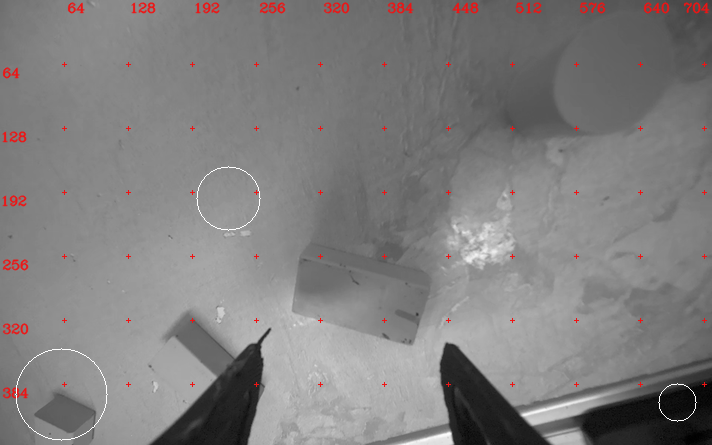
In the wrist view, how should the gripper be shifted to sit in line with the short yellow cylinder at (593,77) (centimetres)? 6.9 centimetres to the right, then 8.9 centimetres up
